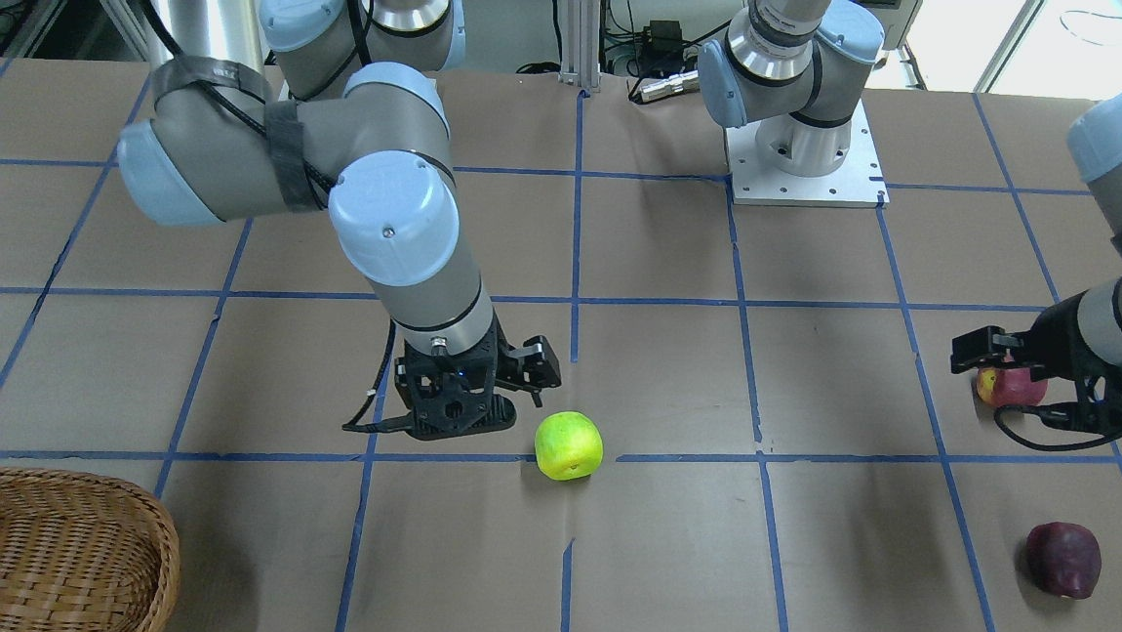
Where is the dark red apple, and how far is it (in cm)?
(1065, 558), 75.1 cm
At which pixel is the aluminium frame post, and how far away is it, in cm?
(579, 20), 108.8 cm
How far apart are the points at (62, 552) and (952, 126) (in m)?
1.415
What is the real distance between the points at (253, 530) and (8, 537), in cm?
25.1
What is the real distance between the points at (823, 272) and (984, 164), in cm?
39.1
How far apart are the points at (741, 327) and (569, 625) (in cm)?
45.9
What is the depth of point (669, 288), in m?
0.992
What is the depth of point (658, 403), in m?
0.899
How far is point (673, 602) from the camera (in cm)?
77.1
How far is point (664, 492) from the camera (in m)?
0.835
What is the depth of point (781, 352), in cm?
94.4
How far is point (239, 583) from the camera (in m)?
0.765
